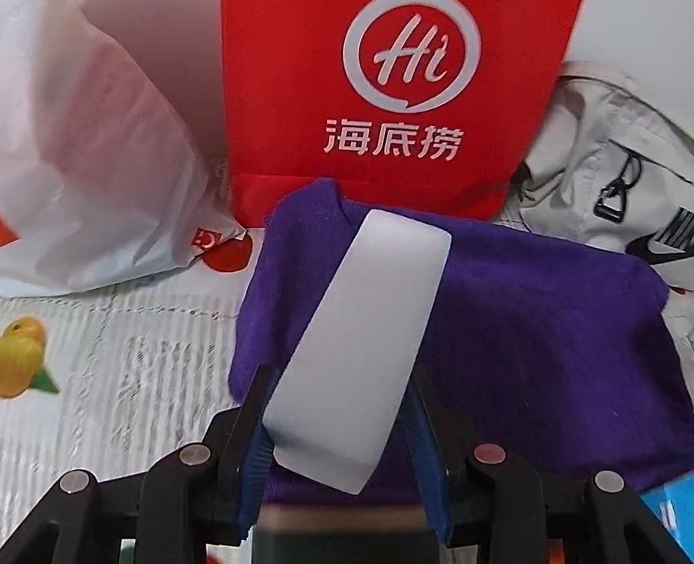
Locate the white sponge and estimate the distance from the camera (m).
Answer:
[361, 350], 0.102 m

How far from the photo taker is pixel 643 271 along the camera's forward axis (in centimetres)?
31.4

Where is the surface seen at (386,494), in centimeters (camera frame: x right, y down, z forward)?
(1.8, 9.5, 16.6)

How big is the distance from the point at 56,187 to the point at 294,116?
15.1 cm

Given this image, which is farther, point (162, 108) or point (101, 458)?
point (162, 108)

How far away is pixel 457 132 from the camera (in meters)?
0.27

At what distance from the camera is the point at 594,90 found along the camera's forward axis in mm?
258

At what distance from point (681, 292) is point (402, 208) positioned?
36.6 centimetres

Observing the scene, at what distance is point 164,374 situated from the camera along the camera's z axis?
0.771 ft

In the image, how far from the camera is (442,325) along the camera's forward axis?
284 mm

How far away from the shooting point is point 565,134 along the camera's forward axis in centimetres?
29.8

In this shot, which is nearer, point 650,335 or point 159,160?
point 159,160

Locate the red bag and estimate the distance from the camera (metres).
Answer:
(401, 37), 0.206 metres

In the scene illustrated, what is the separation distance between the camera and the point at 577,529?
0.206 feet

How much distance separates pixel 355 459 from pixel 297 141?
223 mm

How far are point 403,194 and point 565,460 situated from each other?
0.750ft

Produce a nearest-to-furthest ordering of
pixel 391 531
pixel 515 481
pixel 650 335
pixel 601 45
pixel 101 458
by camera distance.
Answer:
pixel 515 481 < pixel 391 531 < pixel 101 458 < pixel 650 335 < pixel 601 45

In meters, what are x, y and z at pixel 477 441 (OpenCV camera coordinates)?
(0.030, 0.036, 0.086)

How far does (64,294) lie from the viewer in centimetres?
25.2
